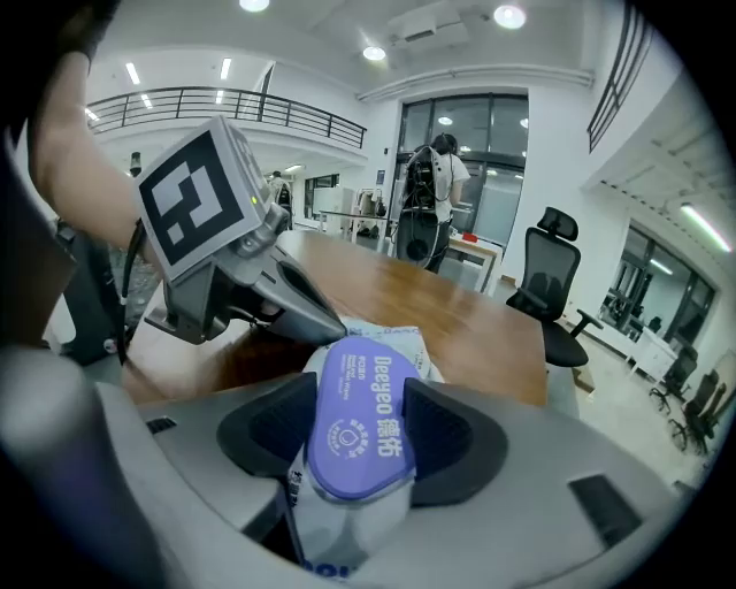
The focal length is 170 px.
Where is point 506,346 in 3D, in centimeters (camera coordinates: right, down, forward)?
(21.0, 8.0, 20.7)

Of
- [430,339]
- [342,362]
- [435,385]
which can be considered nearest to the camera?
[435,385]

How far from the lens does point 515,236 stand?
2.738 m

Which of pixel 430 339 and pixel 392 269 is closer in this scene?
pixel 430 339

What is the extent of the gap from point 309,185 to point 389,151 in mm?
3437

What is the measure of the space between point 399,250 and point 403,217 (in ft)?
0.788

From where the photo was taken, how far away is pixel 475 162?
2.974 m

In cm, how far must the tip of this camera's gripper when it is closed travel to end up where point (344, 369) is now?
0.7

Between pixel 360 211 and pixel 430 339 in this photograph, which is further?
pixel 360 211

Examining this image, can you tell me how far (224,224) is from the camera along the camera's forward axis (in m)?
0.069

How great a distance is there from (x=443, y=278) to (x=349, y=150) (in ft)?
18.226

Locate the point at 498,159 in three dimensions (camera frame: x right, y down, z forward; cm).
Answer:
(286.5, -284.5, 259.4)

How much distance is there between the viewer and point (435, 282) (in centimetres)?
40.0

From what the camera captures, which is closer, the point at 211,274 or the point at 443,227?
the point at 211,274

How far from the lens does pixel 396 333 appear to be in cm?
17.1

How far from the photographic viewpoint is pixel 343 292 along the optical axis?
300 millimetres

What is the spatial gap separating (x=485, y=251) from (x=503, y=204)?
315.3 centimetres

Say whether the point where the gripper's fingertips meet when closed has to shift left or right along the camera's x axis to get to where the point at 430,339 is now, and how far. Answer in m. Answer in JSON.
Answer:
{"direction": "right", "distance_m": 0.093}

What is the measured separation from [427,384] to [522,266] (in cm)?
418.2

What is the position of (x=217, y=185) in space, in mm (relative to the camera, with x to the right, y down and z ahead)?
(-70, -51, 60)

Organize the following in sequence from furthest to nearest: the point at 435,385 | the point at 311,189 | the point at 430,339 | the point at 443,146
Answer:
the point at 311,189 > the point at 443,146 > the point at 430,339 > the point at 435,385

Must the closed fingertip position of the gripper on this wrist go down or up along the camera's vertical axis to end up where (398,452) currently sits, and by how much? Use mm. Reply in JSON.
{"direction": "down", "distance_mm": 29}

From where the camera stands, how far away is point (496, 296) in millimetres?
2329

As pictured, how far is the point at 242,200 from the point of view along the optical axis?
0.225 ft

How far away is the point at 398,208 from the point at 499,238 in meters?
2.827

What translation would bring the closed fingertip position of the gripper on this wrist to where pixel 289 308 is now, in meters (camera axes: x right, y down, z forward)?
(-0.047, -0.041, 0.013)

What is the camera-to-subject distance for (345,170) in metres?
5.319
